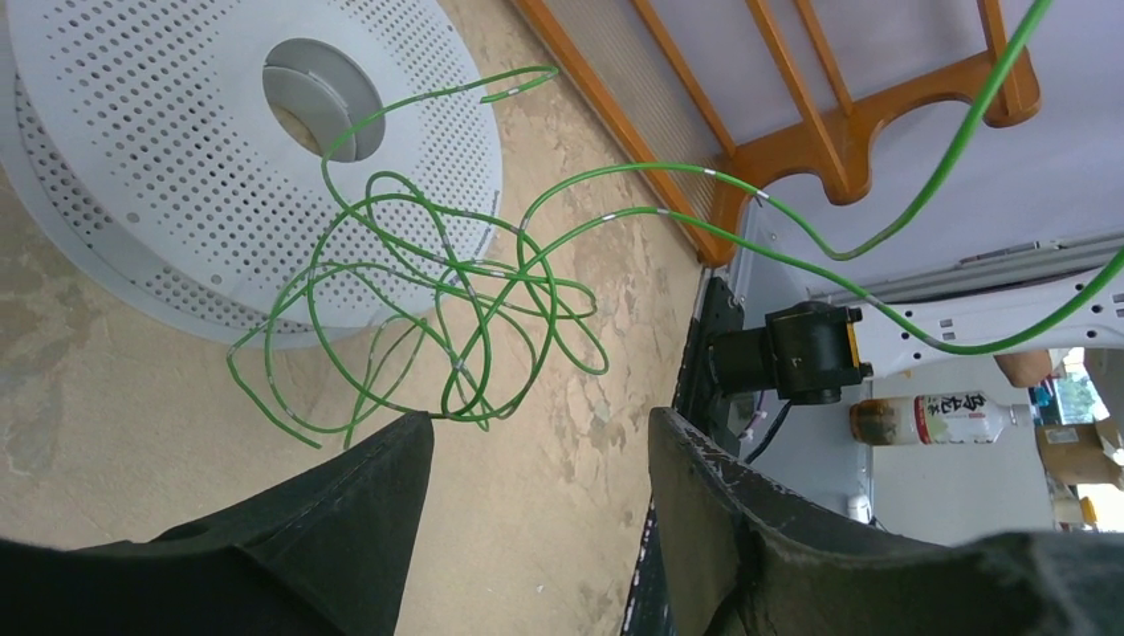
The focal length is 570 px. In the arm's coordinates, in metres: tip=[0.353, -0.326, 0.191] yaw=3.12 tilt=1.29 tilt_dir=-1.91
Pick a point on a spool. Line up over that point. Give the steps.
Spool: pixel (170, 184)
Where the gripper would land: (272, 459)
Gap right in the picture ≈ -0.074 m
Gap up in the picture ≈ 0.082 m
Picture right, in the arm's axes = (cos(yaw), sin(yaw)) = (cos(3.12), sin(3.12)) = (-1.000, 0.022)
Picture up, in the arm's axes = (-sin(yaw), cos(yaw)) = (-0.022, -1.000)
Move = gap right × picture right + gap up × picture up = -0.074 × (-1.000, 0.022) + 0.082 × (-0.022, -1.000) = (0.072, -0.084) m
New position = tip + move = (0.353, -0.326) + (0.072, -0.084) = (0.425, -0.410) m
Distance to move = √(0.072² + (-0.084)²) = 0.111 m
Lined up before the move (within 0.02 m)? 0.111 ≥ 0.02, so no
